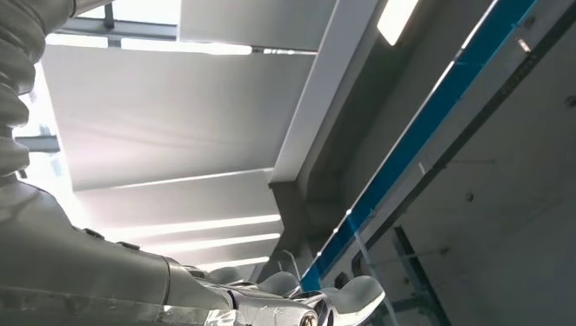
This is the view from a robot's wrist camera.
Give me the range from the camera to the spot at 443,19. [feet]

about 8.5 feet

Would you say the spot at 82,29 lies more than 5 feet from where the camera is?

yes

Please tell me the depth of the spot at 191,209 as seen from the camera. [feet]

about 12.1 feet

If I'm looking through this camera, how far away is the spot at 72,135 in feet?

about 9.9 feet

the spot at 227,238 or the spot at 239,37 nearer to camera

the spot at 239,37

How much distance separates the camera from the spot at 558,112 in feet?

about 6.1 feet

